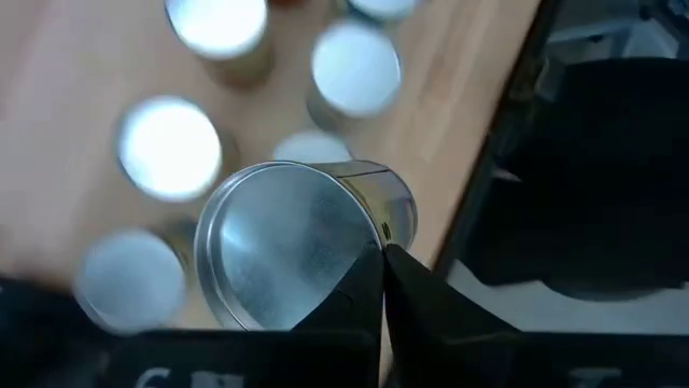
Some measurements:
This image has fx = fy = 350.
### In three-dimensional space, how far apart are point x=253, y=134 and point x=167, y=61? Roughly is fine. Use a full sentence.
Point x=253, y=134 and point x=167, y=61 are 128 millimeters apart.

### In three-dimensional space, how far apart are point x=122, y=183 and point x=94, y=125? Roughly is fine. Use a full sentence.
Point x=122, y=183 and point x=94, y=125 are 64 millimeters apart.

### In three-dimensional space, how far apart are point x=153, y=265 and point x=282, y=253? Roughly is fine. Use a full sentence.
Point x=153, y=265 and point x=282, y=253 are 142 millimeters apart.

